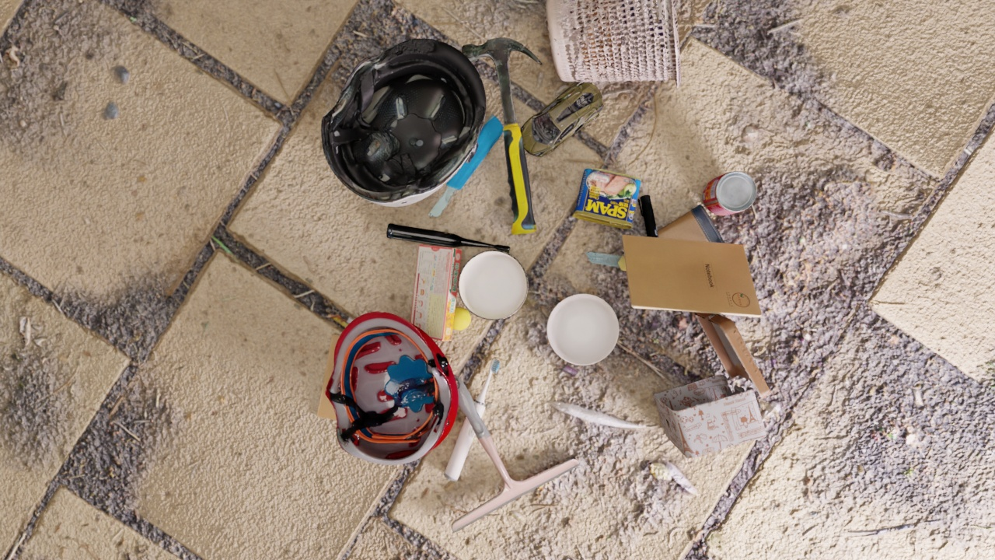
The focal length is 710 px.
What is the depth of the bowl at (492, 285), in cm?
120.3
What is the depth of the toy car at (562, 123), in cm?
120.8
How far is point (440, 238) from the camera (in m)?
1.212
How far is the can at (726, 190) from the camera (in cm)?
117.7
